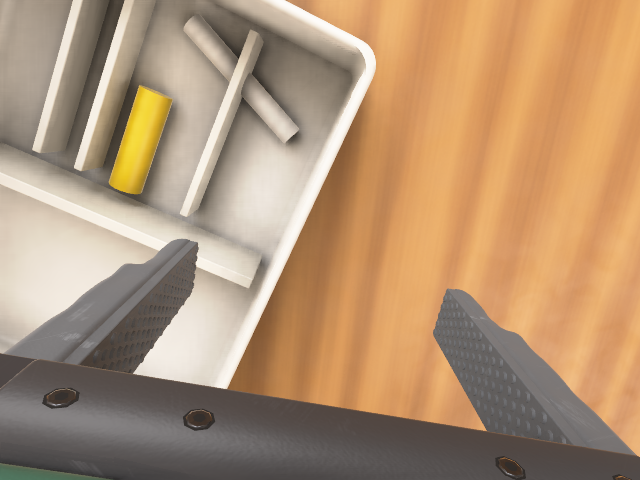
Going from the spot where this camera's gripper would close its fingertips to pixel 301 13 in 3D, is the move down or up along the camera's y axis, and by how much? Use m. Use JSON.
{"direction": "up", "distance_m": 0.143}

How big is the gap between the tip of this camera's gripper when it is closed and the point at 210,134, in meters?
0.16

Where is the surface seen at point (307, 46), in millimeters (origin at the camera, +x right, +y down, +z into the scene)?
(-9, -135, 288)

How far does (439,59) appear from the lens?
1.036 feet

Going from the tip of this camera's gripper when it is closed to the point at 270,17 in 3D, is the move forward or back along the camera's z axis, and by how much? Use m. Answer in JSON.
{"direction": "forward", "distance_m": 0.066}

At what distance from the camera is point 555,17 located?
1.013 ft

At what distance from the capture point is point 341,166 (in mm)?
337

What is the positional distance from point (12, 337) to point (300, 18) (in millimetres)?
362

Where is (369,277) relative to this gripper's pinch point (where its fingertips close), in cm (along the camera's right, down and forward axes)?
(4.4, 1.1, 17.9)

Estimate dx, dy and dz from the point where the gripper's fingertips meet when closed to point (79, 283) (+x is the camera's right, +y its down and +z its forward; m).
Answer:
(-0.205, 0.015, 0.168)

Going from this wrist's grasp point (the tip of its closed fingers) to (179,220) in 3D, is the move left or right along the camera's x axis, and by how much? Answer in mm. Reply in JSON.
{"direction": "left", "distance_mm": 114}

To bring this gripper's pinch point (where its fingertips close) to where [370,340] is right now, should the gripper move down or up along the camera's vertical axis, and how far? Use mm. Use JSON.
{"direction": "down", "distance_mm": 70}

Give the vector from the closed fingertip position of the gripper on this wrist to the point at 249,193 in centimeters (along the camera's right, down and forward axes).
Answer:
(-5.7, -6.0, 14.9)

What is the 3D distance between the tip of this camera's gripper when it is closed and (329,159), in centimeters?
9.0

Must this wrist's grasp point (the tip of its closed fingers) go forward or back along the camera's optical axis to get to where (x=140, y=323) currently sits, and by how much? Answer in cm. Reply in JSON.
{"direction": "back", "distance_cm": 6.5}

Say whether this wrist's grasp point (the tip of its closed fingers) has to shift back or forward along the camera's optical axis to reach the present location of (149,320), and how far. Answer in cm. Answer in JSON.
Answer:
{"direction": "back", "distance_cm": 5.6}

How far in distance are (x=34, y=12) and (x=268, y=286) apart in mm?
260

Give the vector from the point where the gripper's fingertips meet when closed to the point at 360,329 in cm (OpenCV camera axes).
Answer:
(3.7, 6.0, 19.3)

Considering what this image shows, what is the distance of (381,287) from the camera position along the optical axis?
366 millimetres

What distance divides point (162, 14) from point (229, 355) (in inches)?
10.24
